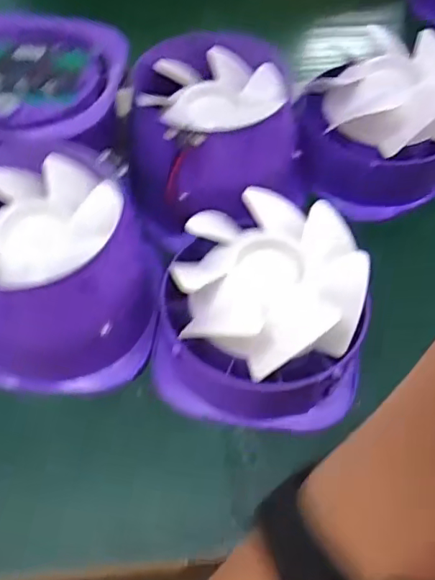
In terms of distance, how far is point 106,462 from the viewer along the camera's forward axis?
1.201ft

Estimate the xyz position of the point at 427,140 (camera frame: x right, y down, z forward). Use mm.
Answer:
(156, -110, 425)

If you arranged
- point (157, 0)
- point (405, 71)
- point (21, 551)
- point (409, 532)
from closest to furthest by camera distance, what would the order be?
1. point (409, 532)
2. point (21, 551)
3. point (405, 71)
4. point (157, 0)

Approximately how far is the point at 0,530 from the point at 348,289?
0.876ft

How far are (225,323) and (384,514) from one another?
165mm

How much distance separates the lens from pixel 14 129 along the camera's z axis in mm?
356

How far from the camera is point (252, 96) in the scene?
1.350ft

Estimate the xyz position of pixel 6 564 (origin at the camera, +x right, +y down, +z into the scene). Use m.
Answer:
(-0.135, 0.176, 0.333)

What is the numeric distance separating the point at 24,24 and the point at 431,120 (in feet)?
1.003

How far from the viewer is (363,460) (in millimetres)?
174

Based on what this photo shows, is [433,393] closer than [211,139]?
Yes

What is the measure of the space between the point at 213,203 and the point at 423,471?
27.3 cm

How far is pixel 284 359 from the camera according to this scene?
11.65 inches

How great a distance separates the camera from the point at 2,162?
355mm

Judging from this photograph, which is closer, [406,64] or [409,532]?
[409,532]

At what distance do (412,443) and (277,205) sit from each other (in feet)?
0.686

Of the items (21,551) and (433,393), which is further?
(21,551)

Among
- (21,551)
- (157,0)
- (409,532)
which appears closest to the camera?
(409,532)

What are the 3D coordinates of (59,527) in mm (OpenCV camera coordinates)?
(-106, 159, 350)

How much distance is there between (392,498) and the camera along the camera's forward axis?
16.4 centimetres

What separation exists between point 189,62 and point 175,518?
0.338m

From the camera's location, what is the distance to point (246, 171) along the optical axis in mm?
386

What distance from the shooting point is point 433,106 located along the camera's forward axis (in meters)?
0.411
